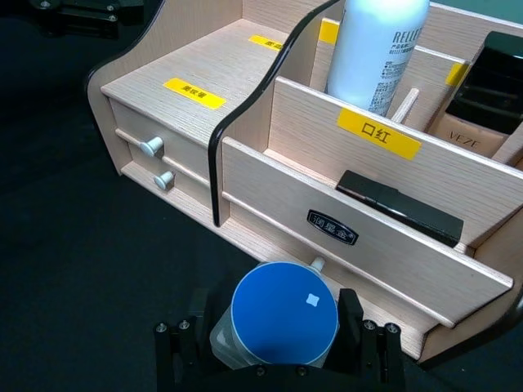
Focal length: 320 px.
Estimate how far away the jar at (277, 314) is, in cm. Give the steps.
True size ~ 6.2 cm
Edges: (221, 316), (337, 312)
Size in pixels = sqrt((337 - 221)**2 + (316 - 312)**2) = 116 px
Depth = focal length * true size / size in pixels = 320 * 6.2 / 116 = 17.1 cm
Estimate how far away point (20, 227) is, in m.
0.245
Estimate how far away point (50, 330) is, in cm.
19.9
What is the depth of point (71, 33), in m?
0.241
